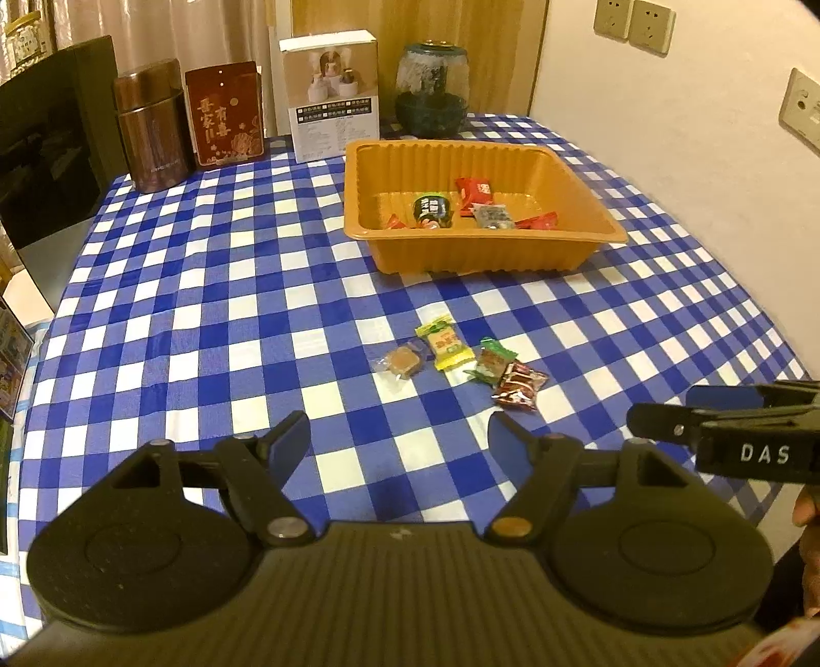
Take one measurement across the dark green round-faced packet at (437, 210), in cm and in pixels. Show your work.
Actual span: about 4.1 cm
Edge pixels: (413, 210), (451, 210)
Apparent span = 451 - 413 = 38 px
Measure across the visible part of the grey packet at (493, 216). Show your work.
Actual span: about 4.2 cm
Edge pixels: (473, 215), (511, 217)
Apparent span = sqrt((511 - 473)^2 + (217 - 215)^2) = 38 px
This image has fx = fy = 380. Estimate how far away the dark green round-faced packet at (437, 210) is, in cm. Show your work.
Distance = focal length * actual span / apparent span = 380 * 4.1 / 38 = 41.0 cm
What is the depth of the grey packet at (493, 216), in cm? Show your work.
Distance = focal length * actual span / apparent span = 380 * 4.2 / 38 = 42.0 cm
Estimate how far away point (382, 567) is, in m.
0.051
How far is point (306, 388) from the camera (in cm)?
27.7
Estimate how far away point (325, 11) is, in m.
0.459
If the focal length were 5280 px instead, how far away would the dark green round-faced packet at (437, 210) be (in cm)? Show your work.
Distance = focal length * actual span / apparent span = 5280 * 4.1 / 38 = 569.7 cm
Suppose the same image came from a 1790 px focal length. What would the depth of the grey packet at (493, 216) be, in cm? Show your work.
Distance = focal length * actual span / apparent span = 1790 * 4.2 / 38 = 197.8 cm
